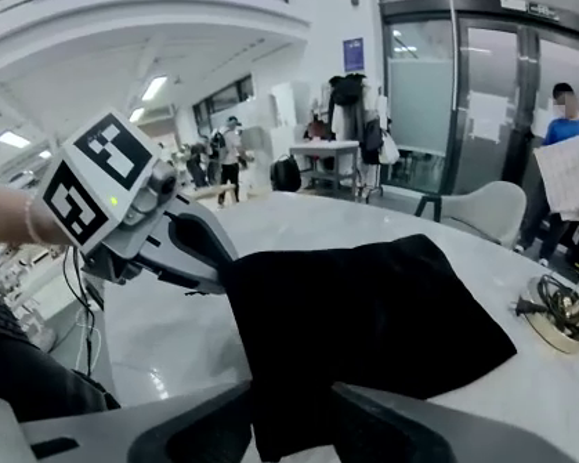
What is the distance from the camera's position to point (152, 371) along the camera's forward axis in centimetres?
19.6

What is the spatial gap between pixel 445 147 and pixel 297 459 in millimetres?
3268

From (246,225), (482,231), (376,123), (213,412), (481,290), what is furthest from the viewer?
(376,123)

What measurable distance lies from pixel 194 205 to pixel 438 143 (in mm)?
3177

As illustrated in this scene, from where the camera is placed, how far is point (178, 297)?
0.319 metres

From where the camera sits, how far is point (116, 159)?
125 millimetres

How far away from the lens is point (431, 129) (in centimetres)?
237.8

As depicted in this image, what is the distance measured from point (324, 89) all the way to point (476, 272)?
304.4 cm

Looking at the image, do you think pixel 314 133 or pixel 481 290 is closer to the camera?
pixel 481 290

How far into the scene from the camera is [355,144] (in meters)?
2.178

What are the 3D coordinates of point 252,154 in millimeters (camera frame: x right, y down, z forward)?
(-682, -1449, 3893)

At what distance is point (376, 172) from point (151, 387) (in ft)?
10.208

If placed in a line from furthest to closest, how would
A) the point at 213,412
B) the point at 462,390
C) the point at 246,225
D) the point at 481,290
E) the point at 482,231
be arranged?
1. the point at 482,231
2. the point at 246,225
3. the point at 481,290
4. the point at 462,390
5. the point at 213,412

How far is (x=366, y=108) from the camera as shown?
2.345 meters

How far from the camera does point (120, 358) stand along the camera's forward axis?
21.2 cm

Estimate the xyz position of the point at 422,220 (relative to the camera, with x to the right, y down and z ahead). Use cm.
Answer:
(33.7, -4.1, 49.0)

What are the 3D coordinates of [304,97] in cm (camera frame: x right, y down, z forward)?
(21.6, -203.7, 303.6)

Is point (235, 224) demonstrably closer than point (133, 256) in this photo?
No

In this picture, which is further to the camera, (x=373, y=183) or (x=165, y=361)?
(x=373, y=183)

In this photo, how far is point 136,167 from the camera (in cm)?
13.9

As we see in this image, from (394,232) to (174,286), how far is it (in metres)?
0.466

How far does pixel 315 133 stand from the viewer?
9.245 ft

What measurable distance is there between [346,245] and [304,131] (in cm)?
309.9
